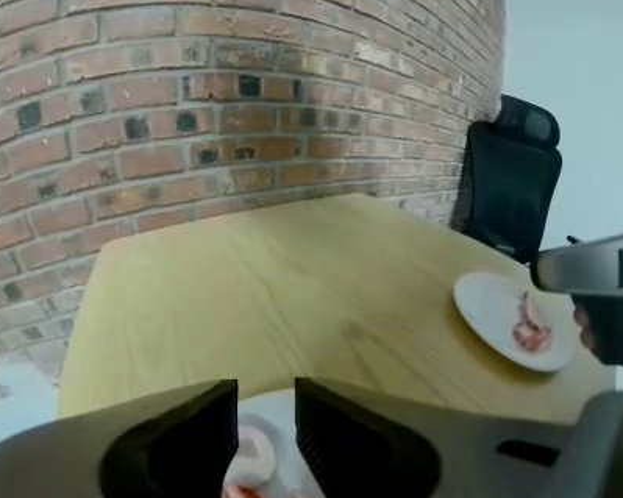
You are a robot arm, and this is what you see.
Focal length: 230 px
When pixel column 92, row 150 and pixel column 366, row 139 are compared by camera distance, the farther is pixel column 366, row 139.
When pixel column 236, row 206 and pixel column 322, row 353 are compared by camera distance, the farther is pixel column 236, row 206.
When pixel column 486, row 270 and pixel column 306, row 325 are compared by camera distance, the farther is pixel column 486, row 270.
Measured from the camera, pixel column 277, row 200 is 51.7 cm away.
